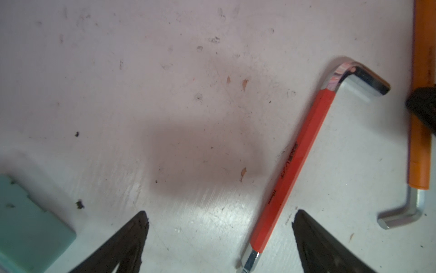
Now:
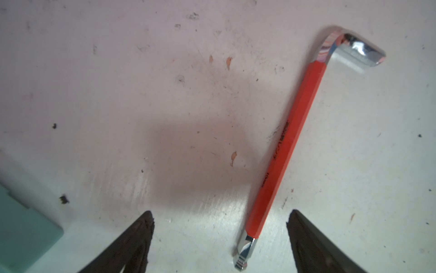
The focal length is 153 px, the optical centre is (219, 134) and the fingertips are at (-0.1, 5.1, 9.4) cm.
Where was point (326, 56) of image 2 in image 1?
[336, 85]
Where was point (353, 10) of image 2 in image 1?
[362, 43]
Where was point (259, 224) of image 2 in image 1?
[264, 239]
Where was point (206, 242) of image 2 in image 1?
[212, 253]
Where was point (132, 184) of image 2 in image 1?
[145, 193]
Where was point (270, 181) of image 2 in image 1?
[276, 198]
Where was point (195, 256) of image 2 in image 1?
[200, 267]
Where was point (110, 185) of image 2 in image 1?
[124, 193]
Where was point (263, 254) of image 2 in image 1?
[264, 267]
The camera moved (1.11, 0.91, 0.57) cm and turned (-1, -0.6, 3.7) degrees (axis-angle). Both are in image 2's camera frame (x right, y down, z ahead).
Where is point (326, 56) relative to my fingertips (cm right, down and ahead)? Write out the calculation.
In image 1: (336, 85)
Lens distortion: small, but non-square pixels can throw off triangulation
Depth ≈ 10.6 cm
Right of the camera ≈ 7.4 cm
Down from the camera ≈ -5.0 cm
From the fingertips = (right, down, depth) - fingertips = (7.4, -5.0, 10.6) - (-0.1, 5.1, 9.4) = (7.5, -10.1, 1.2) cm
Between the fingers? no
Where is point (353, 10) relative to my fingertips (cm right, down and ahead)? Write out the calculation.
In image 1: (362, 43)
Lens distortion: small, but non-square pixels can throw off triangulation
Depth ≈ 11.4 cm
Right of the camera ≈ 10.0 cm
Down from the camera ≈ -8.6 cm
From the fingertips = (right, down, depth) - fingertips = (10.0, -8.6, 11.4) - (-0.1, 5.1, 9.4) = (10.1, -13.7, 2.0) cm
Between the fingers? no
